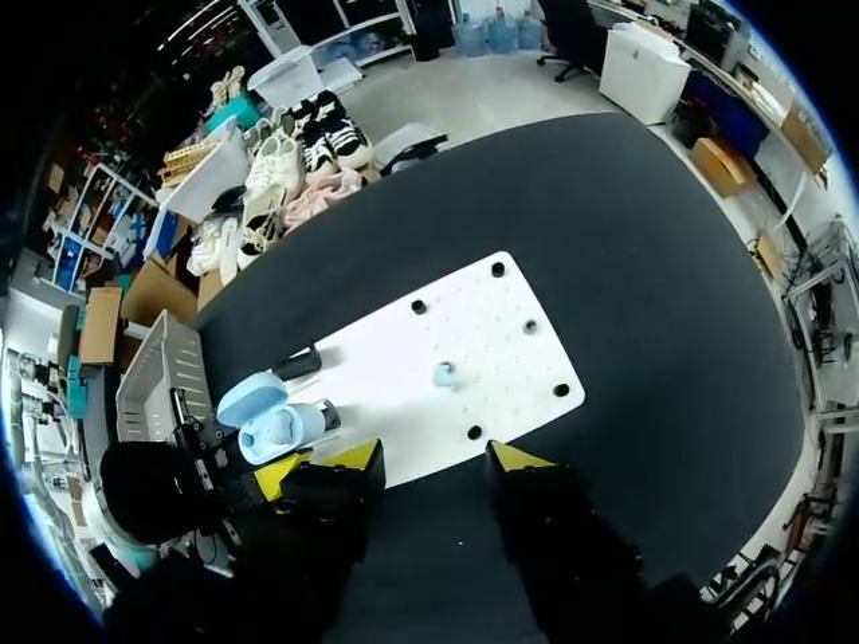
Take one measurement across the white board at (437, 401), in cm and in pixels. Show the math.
Real size: about 15.8 cm
Endpoints: (391, 304), (465, 459)
Size in pixels = sqrt((465 - 391)^2 + (459 - 304)^2) = 172 px
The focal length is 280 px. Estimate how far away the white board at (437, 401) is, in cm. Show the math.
Distance = focal length * real size / size in pixels = 280 * 15.8 / 172 = 25.7 cm
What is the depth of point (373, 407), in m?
0.25
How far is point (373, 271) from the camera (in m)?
0.29
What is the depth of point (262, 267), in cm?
33.4
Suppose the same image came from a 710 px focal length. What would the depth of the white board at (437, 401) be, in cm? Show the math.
Distance = focal length * real size / size in pixels = 710 * 15.8 / 172 = 65.2 cm
